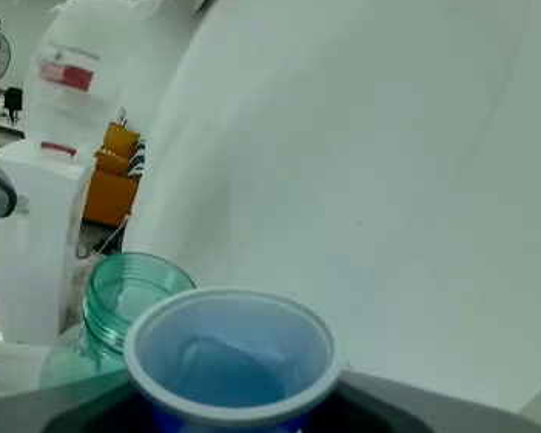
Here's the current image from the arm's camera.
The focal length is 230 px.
As seen in the photo, which lies farther from the camera: the point at (102, 231) or the point at (325, 68)? The point at (102, 231)
As seen in the photo, which lies farther from the camera: the point at (139, 82) or the point at (293, 57)? The point at (139, 82)
As seen in the photo, which lies farther from the camera: the point at (124, 181) or the point at (90, 173)? The point at (124, 181)
Could you tell me how far apart the point at (90, 173) and the point at (293, 57) really are (centimetres)? Round it. 76 cm
Work out how far the point at (134, 350) is from the camera's viewpoint. Report lengths in centimetres. Round it. 6 cm
